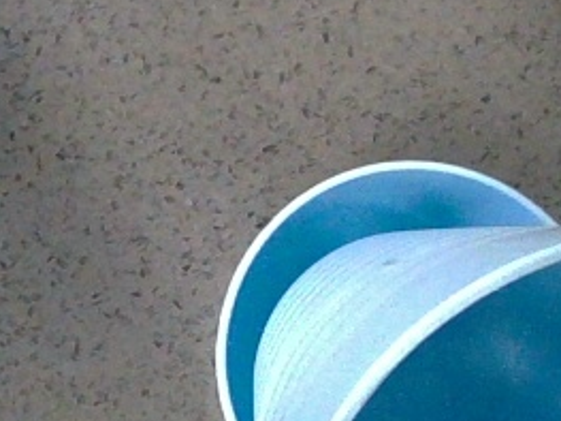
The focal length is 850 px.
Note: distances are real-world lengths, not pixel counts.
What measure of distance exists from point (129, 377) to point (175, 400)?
1.5 centimetres

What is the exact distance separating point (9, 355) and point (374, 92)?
13.1 centimetres

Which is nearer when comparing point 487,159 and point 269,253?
point 269,253

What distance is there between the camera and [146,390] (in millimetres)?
236

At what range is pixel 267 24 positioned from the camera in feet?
0.845

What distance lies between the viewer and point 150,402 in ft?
0.774

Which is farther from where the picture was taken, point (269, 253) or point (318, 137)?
point (318, 137)

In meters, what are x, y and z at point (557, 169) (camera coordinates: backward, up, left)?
(-0.262, 0.012, -0.082)

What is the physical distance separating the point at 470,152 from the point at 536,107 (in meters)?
0.025

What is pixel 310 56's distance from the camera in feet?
0.845

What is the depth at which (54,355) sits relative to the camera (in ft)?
0.768

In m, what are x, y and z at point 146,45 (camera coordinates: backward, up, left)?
(-0.252, 0.048, 0.040)

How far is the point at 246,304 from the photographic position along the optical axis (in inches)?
6.83

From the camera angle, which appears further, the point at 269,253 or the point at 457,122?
the point at 457,122

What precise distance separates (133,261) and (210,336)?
31 mm

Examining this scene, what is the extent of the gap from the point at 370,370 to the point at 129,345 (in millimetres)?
168

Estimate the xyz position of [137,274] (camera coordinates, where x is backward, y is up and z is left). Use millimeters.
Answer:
(-241, -18, 41)

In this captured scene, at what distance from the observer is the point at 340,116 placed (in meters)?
0.256

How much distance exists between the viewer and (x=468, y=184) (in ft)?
0.568

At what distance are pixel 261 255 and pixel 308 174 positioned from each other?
0.083m

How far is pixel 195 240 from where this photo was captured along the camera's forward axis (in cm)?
24.5
